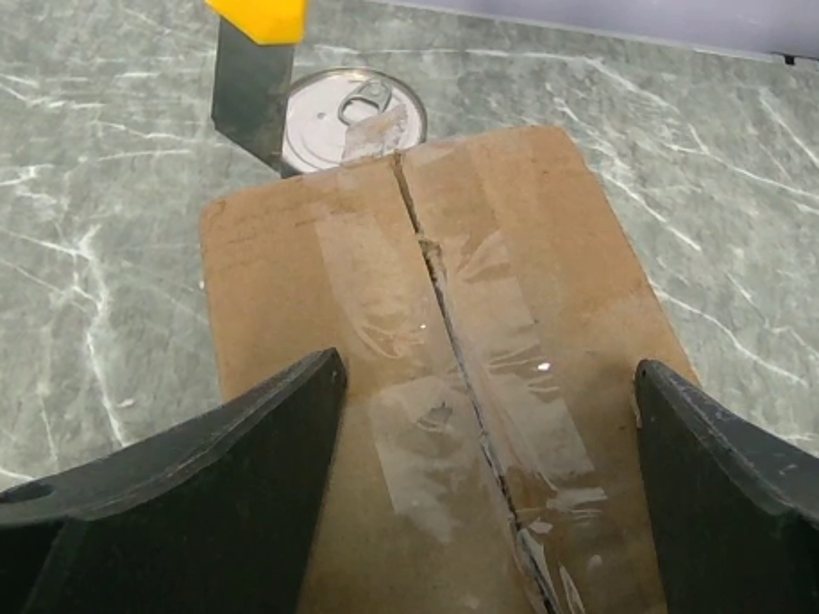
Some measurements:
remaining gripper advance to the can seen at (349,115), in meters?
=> Roughly 0.199 m ahead of the tips.
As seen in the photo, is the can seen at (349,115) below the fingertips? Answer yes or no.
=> No.
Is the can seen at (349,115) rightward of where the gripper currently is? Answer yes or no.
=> No
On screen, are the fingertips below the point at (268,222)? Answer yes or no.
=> Yes.
